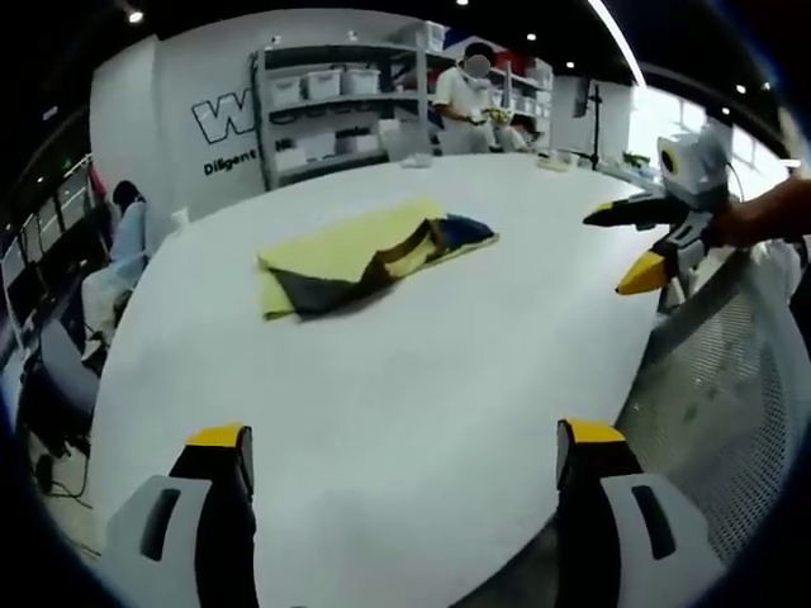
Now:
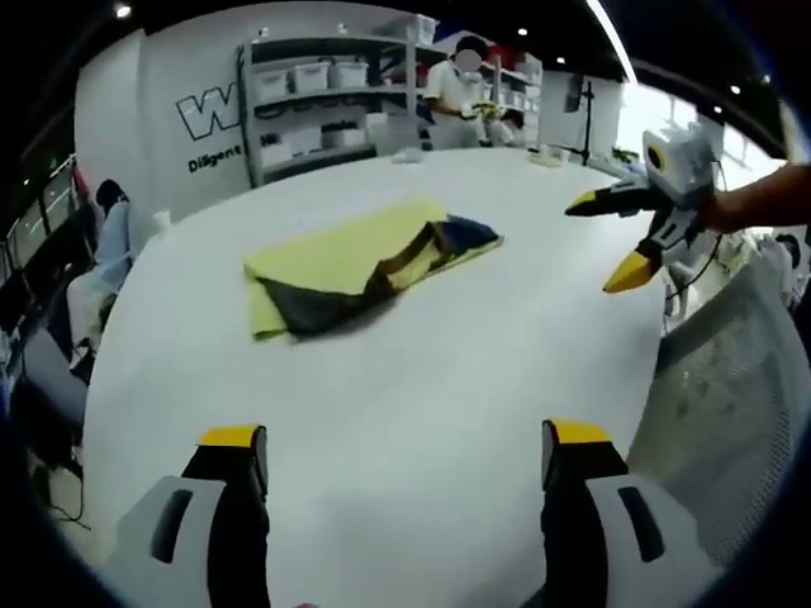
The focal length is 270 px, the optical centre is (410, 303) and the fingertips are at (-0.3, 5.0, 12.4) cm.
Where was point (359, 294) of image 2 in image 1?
[358, 280]
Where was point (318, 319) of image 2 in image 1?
[323, 302]
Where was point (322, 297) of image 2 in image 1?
[326, 284]
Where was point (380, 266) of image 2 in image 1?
[378, 256]
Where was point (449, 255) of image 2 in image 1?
[444, 248]
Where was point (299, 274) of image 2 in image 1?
[307, 264]
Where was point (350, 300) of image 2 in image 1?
[350, 285]
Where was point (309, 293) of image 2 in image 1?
[315, 281]
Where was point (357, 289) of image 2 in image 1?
[357, 276]
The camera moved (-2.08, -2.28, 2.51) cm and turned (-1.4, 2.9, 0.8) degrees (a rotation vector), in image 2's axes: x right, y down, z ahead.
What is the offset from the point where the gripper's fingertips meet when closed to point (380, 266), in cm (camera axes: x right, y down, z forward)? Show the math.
Match in image 1: (378, 256)
Lens distortion: small
Corrected for the turn = (378, 256) rotated by (1.4, -2.9, -0.8) degrees = (363, 249)
Parallax in x = 363 - 380 = -17 px
Pixels from centre = 363 - 410 = -47 px
Depth = (focal length * move right - pixels from centre * move ahead) / parallax = (270 * (-2.08) - (-47) * 2.51) / (-17) = (-561.6 - (-117.97)) / (-17) = -443.63 / (-17) = 26.1 cm
Right of the camera = (x - centre x) * depth / focal length = (380 - 410) * 26.1 / 270 = -2.9 cm
Down from the camera = (y - centre y) * depth / focal length = (266 - 303) * 26.1 / 270 = -3.6 cm
Offset = (right, down, depth) - fingertips = (-2.9, -3.6, 26.1) - (-0.3, 5.0, 12.4) = (-2.6, -8.6, 13.7) cm
Between the fingers? no
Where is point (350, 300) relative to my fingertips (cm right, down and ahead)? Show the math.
Match in image 1: (350, 285)
Lens distortion: small
Corrected for the turn = (350, 285) rotated by (1.4, -2.9, -0.8) degrees = (335, 279)
Parallax in y = 279 - 300 = -21 px
Pixels from centre = 279 - 303 = -24 px
Depth = (focal length * move down - pixels from centre * move ahead) / parallax = (270 * (-2.28) - (-24) * 2.51) / (-21) = (-615.6 - (-60.24)) / (-21) = -555.36 / (-21) = 26.4 cm
Right of the camera = (x - centre x) * depth / focal length = (350 - 410) * 26.4 / 270 = -5.9 cm
Down from the camera = (y - centre y) * depth / focal length = (300 - 303) * 26.4 / 270 = -0.3 cm
Offset = (right, down, depth) - fingertips = (-5.9, -0.3, 26.4) - (-0.3, 5.0, 12.4) = (-5.6, -5.3, 14.0) cm
Between the fingers? no
